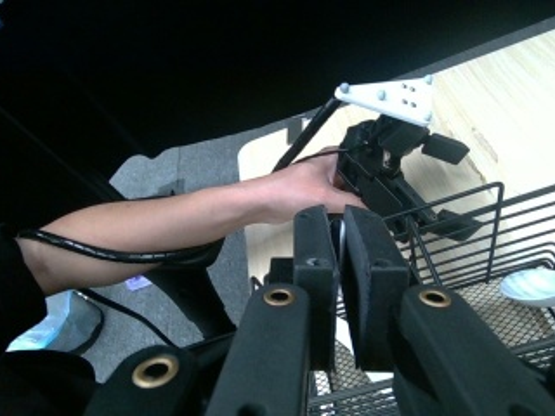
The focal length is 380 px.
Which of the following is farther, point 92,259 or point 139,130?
point 139,130

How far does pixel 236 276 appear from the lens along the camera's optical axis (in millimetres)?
1244

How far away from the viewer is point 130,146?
1.37 metres

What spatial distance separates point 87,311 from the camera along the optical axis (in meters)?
1.27

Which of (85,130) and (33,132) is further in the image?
(85,130)

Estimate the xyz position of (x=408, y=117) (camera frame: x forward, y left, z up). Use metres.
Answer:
(0.262, -0.093, 0.064)

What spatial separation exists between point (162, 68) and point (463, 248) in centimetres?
102.1

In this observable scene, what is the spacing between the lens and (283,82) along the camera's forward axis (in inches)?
44.83

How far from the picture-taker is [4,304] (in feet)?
1.17

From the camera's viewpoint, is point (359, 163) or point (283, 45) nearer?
point (359, 163)

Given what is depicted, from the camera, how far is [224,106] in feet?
4.04

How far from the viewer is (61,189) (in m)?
1.25

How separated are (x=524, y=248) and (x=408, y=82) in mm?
176

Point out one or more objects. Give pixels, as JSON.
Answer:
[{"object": "basket", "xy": [538, 208]}]

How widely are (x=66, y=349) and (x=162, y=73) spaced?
0.90m

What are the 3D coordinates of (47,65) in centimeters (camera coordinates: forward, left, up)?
(111.3, 66.1, 41.3)

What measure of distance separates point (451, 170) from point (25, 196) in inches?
47.00

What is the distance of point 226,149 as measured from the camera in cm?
154.2
